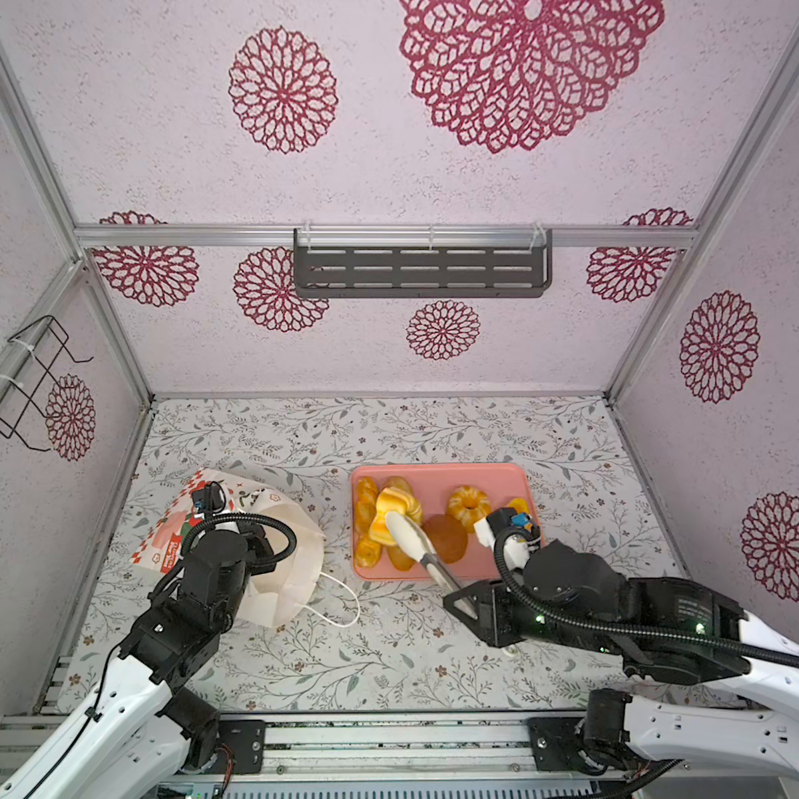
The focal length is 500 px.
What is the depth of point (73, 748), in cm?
45.8
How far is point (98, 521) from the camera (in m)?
1.076
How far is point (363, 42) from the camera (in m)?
0.733
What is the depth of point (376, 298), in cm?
109.9
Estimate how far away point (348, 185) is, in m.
0.890
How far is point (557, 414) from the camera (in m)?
1.209
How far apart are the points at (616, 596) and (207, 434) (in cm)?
94.3
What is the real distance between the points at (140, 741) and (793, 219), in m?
1.198
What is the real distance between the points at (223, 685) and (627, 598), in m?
0.649
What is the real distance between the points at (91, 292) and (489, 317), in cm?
85.1
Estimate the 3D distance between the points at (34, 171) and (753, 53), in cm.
115.4
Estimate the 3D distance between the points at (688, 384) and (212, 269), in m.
1.011
